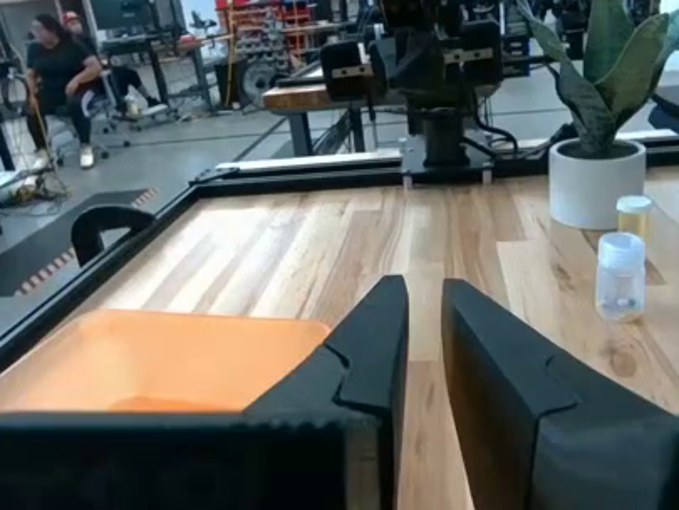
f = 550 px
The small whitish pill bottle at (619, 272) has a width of 3.4 cm.
